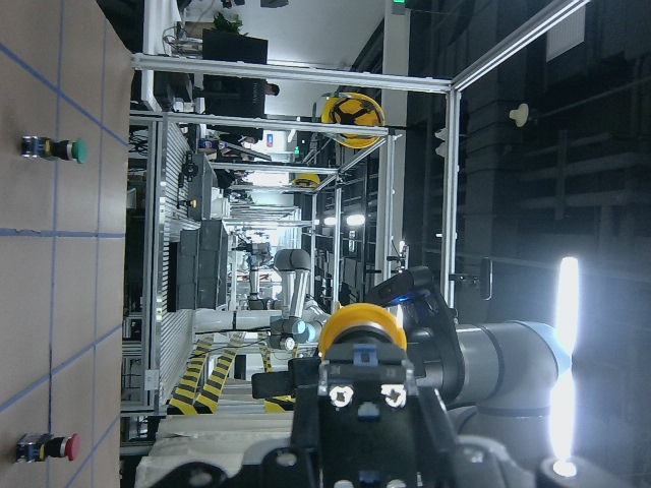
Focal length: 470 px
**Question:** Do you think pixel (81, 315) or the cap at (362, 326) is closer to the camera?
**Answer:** The cap at (362, 326), I think.

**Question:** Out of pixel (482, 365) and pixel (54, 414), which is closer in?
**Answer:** Pixel (482, 365), by the look of it.

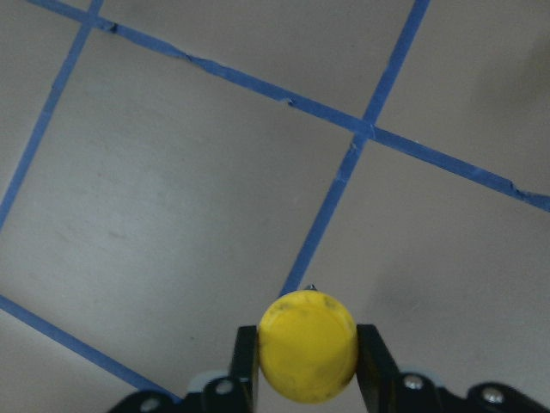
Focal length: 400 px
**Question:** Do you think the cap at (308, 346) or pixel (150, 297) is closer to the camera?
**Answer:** The cap at (308, 346), I think.

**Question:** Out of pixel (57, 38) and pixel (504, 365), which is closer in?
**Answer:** Pixel (504, 365), by the look of it.

